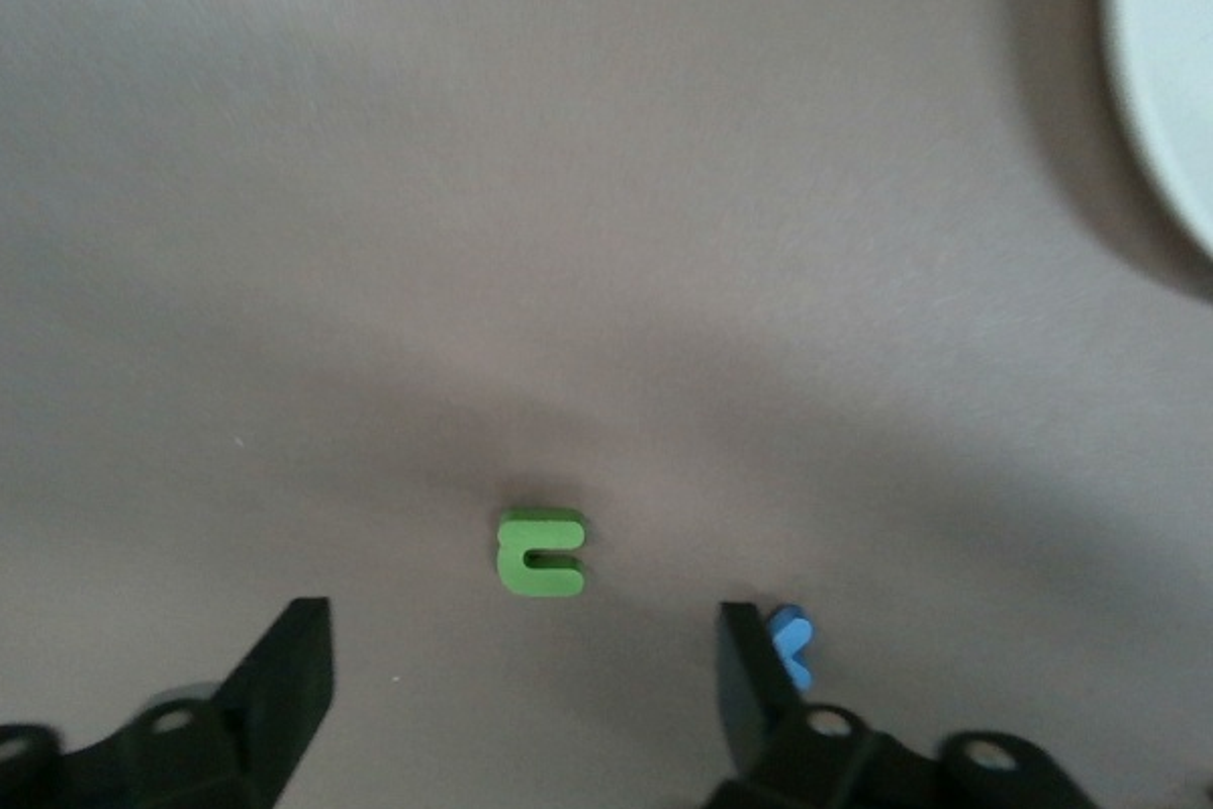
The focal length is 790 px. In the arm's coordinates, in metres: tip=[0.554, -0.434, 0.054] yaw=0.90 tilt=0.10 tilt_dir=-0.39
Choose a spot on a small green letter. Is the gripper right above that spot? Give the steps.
Small green letter: at (532, 532)
Going straight down, the gripper lands at: (529, 547)
Gap right in the picture ≈ 0.000 m
Gap up in the picture ≈ 0.004 m
Picture right, in the arm's axes = (cos(yaw), sin(yaw)) = (cos(0.90), sin(0.90)) = (0.622, 0.783)
Picture up, in the arm's axes = (-sin(yaw), cos(yaw)) = (-0.783, 0.622)
Move = gap right × picture right + gap up × picture up = 0.000 × (0.622, 0.783) + 0.004 × (-0.783, 0.622) = (-0.003, 0.002) m
Goal = tip + move = (0.554, -0.434) + (-0.003, 0.002) = (0.551, -0.432) m
Distance to move = √((-0.003)² + 0.002²) = 0.004 m
Lined up (within 0.02 m)? 0.004 < 0.02, so yes
